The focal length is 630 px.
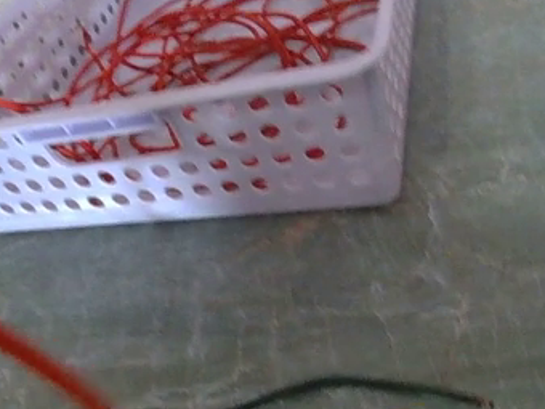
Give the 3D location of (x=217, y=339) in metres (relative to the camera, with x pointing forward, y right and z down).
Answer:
(0.260, -0.023, 0.056)

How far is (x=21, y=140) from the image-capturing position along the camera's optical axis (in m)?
0.277

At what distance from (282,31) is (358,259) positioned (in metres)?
0.184

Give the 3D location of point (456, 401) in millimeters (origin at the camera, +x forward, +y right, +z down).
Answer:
(211, 61, 66)

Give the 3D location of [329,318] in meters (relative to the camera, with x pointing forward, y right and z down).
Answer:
(0.250, 0.022, 0.045)

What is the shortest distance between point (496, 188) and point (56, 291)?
0.214 m

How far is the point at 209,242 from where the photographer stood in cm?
30.2

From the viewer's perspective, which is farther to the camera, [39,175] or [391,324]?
[39,175]

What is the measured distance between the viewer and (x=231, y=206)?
0.298m

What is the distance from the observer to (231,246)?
29.5 centimetres

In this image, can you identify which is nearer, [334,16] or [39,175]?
[39,175]

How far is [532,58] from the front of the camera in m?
0.326

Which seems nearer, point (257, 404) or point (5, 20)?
point (257, 404)

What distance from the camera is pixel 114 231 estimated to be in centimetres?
33.0

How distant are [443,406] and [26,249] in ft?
0.780

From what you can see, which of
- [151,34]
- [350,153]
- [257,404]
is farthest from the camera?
[151,34]

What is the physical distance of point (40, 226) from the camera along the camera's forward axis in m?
0.343

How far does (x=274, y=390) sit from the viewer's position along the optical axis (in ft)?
0.768

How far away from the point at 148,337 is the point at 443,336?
0.124m

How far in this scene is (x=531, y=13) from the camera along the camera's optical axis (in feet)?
1.164

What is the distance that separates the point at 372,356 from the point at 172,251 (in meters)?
0.118

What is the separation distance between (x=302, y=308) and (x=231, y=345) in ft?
0.107

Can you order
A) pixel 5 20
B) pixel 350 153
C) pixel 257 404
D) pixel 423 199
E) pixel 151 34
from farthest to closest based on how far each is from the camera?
pixel 151 34 > pixel 5 20 > pixel 423 199 > pixel 350 153 > pixel 257 404
